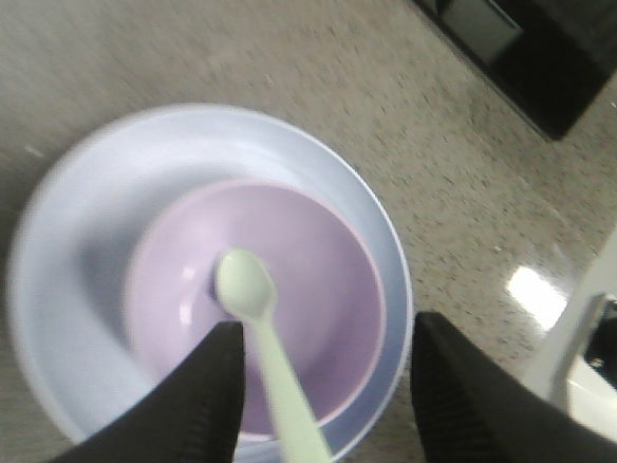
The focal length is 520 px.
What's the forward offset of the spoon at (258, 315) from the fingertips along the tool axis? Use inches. 5.9
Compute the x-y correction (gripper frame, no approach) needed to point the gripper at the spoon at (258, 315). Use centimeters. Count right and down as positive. [-3.6, 8.4]
